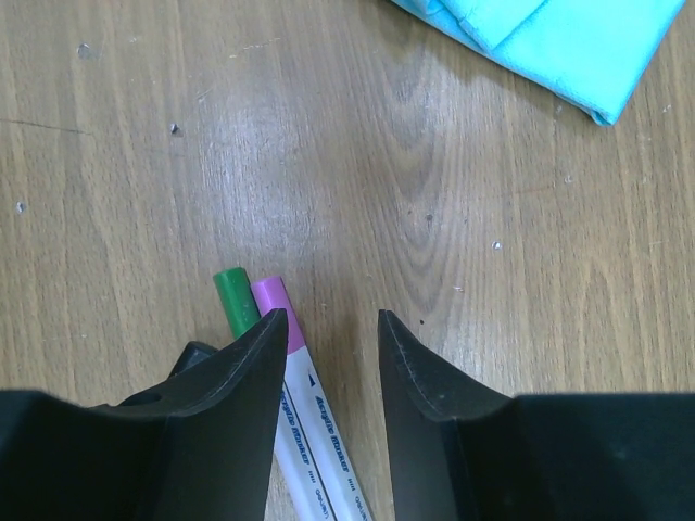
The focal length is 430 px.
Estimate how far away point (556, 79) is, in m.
0.17
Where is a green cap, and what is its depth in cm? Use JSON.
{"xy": [232, 282], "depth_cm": 16.8}
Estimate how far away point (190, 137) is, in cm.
17.2
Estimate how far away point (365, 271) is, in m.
0.18
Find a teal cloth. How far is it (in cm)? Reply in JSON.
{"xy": [588, 49], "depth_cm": 16.8}
